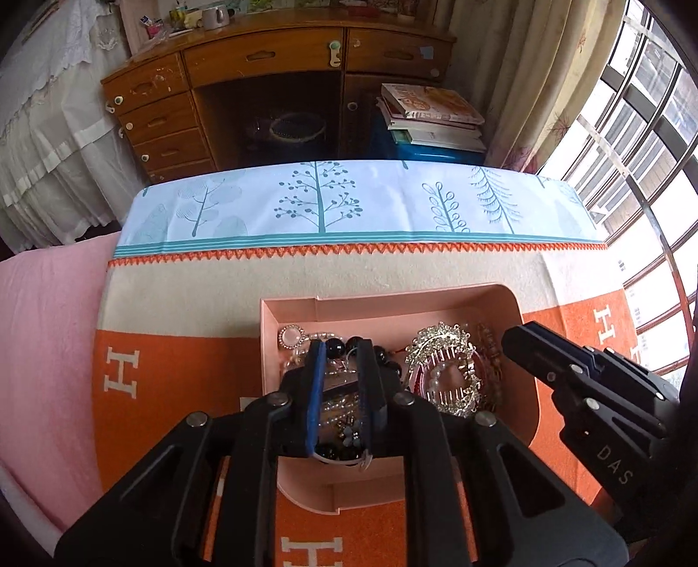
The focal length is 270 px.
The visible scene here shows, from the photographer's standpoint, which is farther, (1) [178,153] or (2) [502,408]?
(1) [178,153]

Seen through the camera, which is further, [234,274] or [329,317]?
[234,274]

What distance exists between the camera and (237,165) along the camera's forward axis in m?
1.075

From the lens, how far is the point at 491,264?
231 mm

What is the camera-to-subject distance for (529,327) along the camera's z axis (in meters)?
0.129

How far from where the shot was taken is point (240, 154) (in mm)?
1056

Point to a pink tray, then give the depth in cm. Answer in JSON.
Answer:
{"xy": [392, 300], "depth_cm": 17.3}

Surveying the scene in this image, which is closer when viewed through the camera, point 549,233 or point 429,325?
point 429,325

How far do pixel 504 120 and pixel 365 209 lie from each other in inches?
20.61

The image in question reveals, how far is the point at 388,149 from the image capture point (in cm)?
66.3

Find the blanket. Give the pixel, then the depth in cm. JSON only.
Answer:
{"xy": [174, 305], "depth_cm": 19.8}

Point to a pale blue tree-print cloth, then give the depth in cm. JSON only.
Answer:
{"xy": [349, 204], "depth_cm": 25.4}

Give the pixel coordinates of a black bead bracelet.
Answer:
(380, 352)

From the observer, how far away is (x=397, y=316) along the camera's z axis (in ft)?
0.663

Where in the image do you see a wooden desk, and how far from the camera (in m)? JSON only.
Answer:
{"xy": [261, 57], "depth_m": 0.573}

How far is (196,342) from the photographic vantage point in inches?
7.34

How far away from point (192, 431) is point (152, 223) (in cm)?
26.3

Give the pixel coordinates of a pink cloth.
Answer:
(44, 349)

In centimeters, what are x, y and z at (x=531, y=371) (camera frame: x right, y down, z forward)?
(9.7, 5.0, 10.5)

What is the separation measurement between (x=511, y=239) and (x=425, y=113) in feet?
1.449

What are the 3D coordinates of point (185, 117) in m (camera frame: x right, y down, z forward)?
(-0.548, -0.542, 0.700)

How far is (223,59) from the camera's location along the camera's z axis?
21.67 inches

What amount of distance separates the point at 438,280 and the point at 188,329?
21.4 cm
